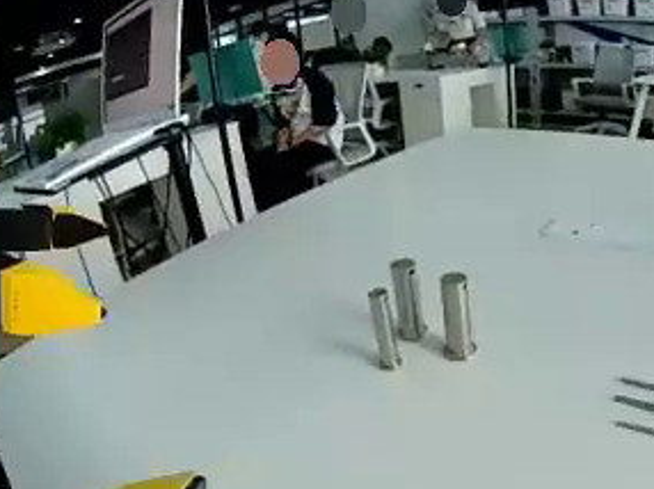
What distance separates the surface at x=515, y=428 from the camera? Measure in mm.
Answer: 267 mm
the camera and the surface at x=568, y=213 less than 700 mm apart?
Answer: yes
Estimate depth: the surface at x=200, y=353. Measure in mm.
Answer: 426 mm
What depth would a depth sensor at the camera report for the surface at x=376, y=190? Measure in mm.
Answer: 788 mm
